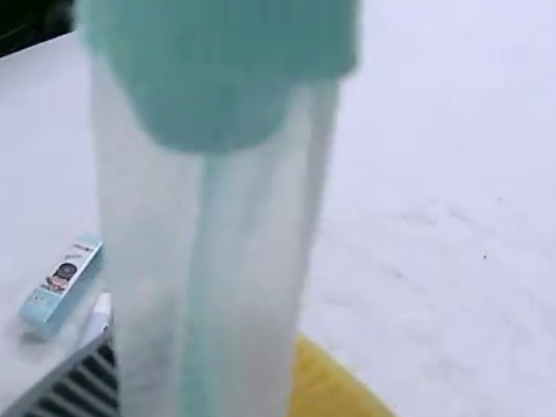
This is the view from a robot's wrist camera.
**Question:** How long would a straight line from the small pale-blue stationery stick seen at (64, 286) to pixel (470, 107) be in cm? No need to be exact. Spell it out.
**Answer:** twenty-nine centimetres

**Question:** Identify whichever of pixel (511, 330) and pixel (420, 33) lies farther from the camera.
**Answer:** pixel (420, 33)

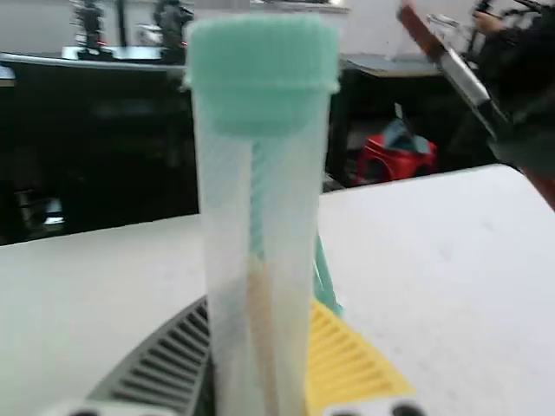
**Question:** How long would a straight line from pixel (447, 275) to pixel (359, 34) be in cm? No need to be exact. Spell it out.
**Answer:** two hundred one centimetres

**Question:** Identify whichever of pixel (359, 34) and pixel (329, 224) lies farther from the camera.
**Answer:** pixel (359, 34)

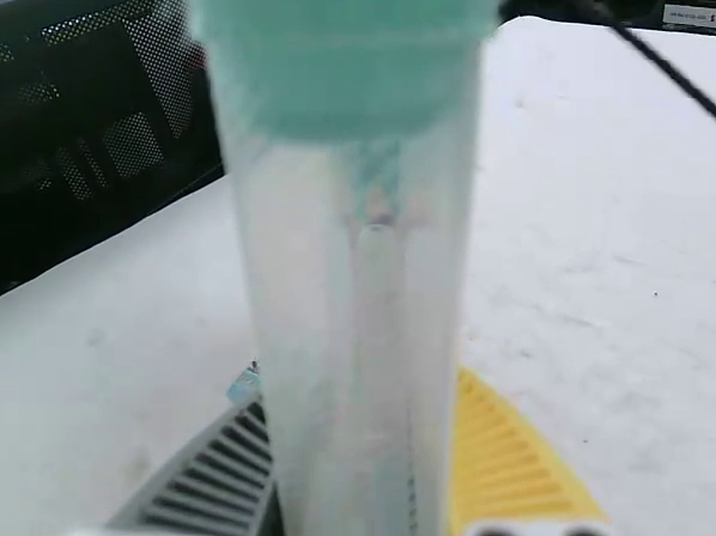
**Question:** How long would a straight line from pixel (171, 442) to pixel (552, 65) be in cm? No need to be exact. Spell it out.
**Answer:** forty-six centimetres

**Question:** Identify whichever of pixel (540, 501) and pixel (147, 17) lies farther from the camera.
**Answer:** pixel (147, 17)

